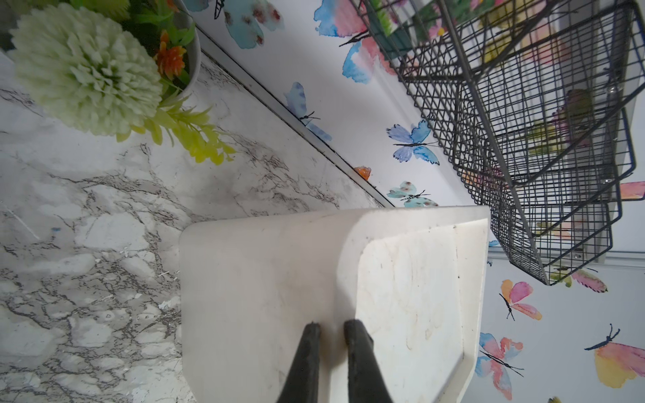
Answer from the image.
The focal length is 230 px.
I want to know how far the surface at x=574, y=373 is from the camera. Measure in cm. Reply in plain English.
Measured from the camera, the surface at x=574, y=373 is 54.5 centimetres away.

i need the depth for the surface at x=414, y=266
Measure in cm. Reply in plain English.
The range from the camera to the surface at x=414, y=266 is 21.1 centimetres.

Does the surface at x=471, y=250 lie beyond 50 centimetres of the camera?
no

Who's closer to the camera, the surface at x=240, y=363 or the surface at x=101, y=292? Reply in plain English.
Between the surface at x=240, y=363 and the surface at x=101, y=292, the lens is nearest to the surface at x=240, y=363.

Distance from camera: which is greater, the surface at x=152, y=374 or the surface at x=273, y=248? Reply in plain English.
Of the pair the surface at x=152, y=374 and the surface at x=273, y=248, the one farther out is the surface at x=152, y=374.

